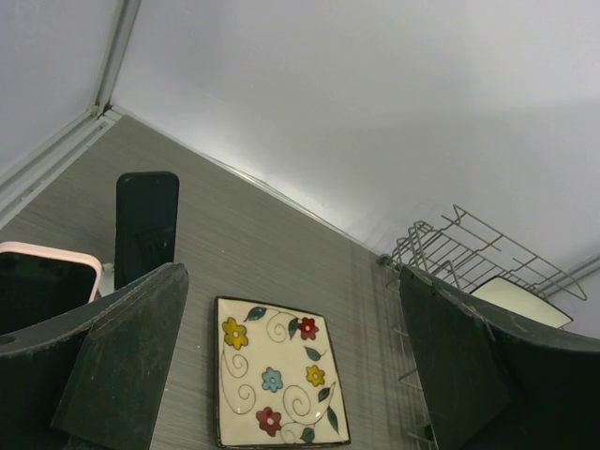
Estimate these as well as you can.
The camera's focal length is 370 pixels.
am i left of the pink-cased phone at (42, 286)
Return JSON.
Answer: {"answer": false}
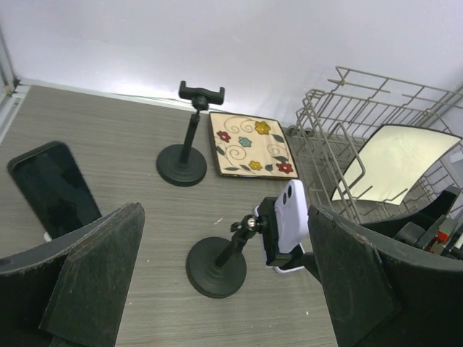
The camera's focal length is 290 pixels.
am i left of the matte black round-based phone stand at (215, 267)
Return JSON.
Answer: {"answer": false}
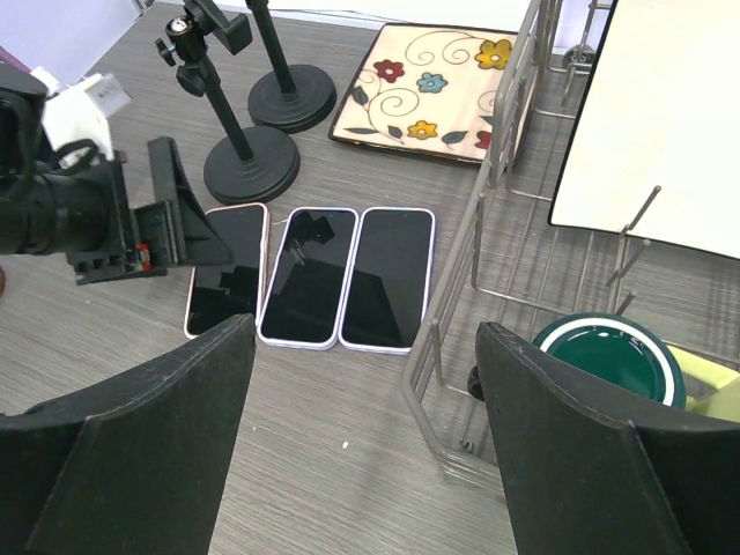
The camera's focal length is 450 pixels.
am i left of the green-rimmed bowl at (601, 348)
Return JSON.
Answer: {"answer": true}
